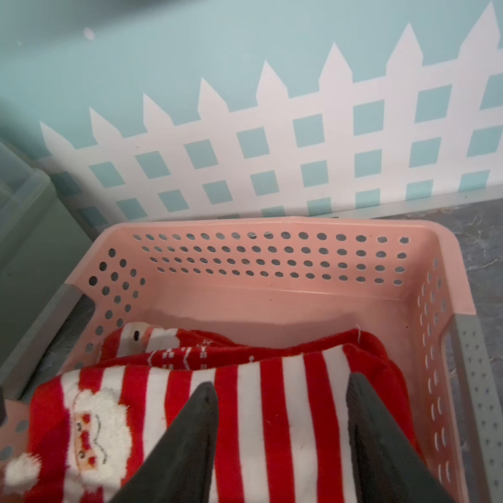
If the end effector travels 0.12m straight along where it's pointed, does it stop short of the basket at x=270, y=281? (Y/N)
Answer: Y
How far do I need to slide sideways to line up with the basket at x=270, y=281? Use m. Tell me briefly.
Answer: Something like 0.008m to the left.
